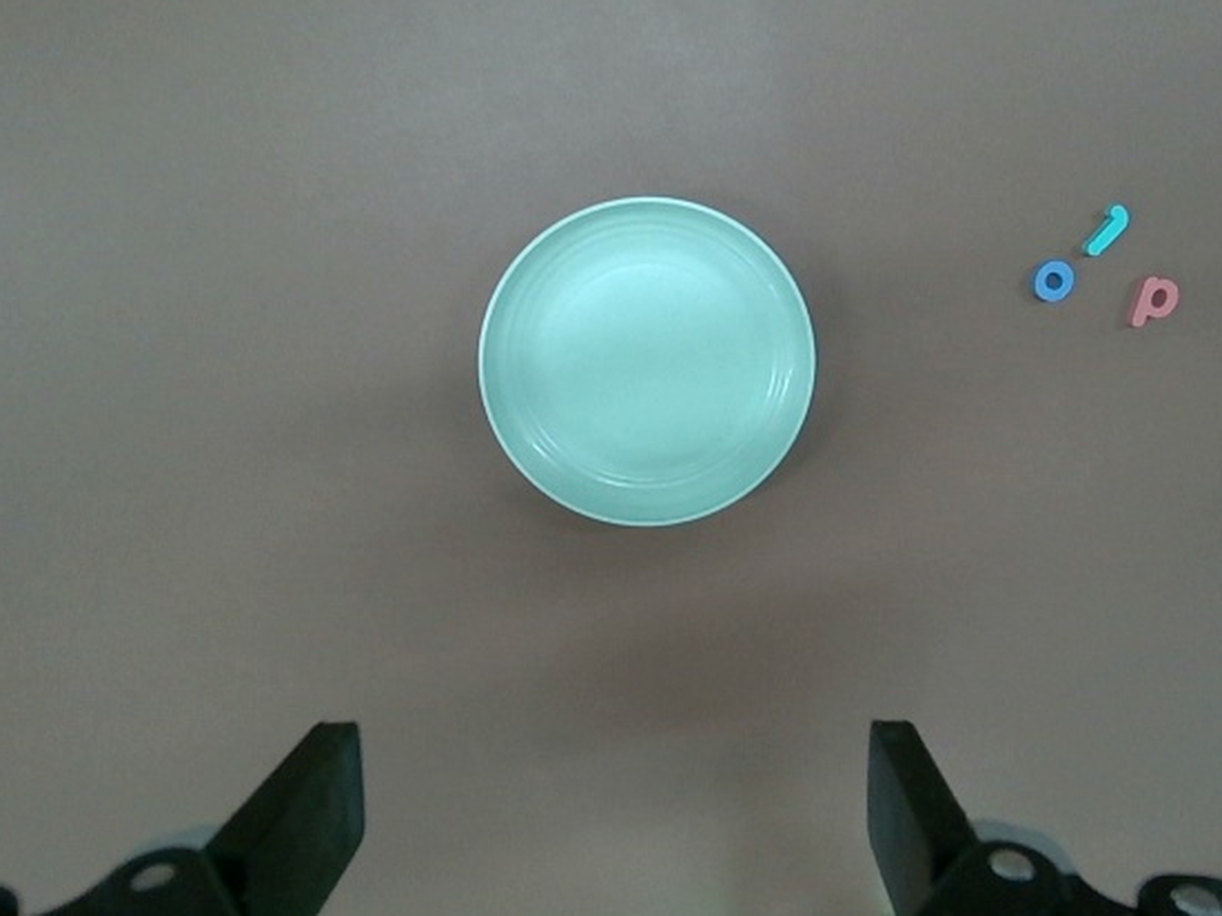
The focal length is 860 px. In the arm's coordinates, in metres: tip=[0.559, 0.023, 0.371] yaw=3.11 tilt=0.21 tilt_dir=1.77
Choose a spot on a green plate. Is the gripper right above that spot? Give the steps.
Green plate: at (648, 360)
Going straight down, the gripper lands at: (623, 340)
Error right in the image ~ 0.015 m
Error up in the image ~ -0.014 m
Image right, in the arm's axes = (cos(yaw), sin(yaw)) = (cos(3.11), sin(3.11)) = (-1.000, 0.032)
Image up, in the arm's axes = (-sin(yaw), cos(yaw)) = (-0.032, -1.000)
Move = error right * image right + error up * image up = 0.015 * (-1.000, 0.032) + (-0.014) * (-0.032, -1.000) = (-0.015, 0.014) m
New position = tip + move = (0.559, 0.023) + (-0.015, 0.014) = (0.544, 0.037) m
Distance to move = sqrt((-0.015)**2 + 0.014**2) = 0.021 m
Lined up (within 0.02 m)? 0.021 >= 0.02, so no
